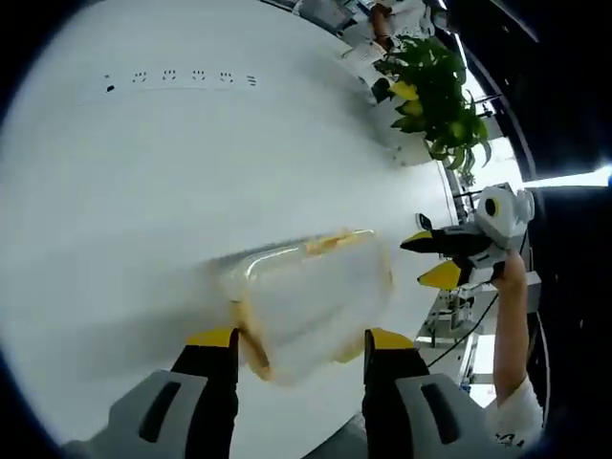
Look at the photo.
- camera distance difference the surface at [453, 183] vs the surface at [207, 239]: 95.3 in
